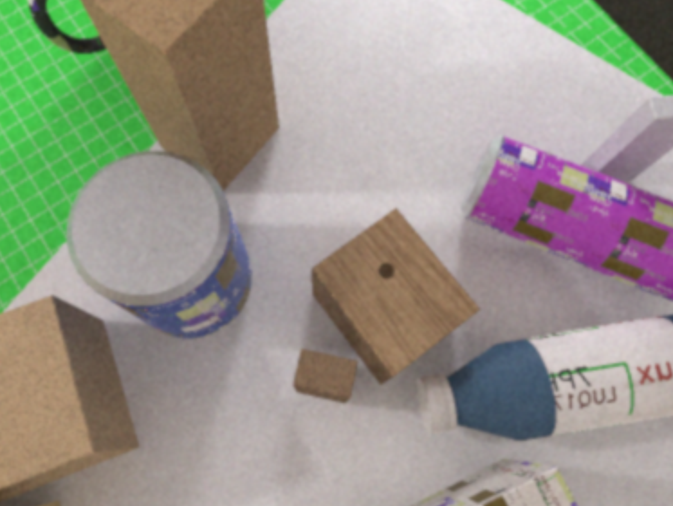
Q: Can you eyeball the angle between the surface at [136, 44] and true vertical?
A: 1 degree
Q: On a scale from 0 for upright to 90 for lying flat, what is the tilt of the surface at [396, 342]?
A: 90 degrees
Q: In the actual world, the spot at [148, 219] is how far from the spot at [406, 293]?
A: 5.2 inches
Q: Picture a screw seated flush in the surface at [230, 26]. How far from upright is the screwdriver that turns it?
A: 90 degrees
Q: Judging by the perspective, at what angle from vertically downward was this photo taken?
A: 16 degrees
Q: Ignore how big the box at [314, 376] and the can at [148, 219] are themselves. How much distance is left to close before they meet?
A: 1.9 inches
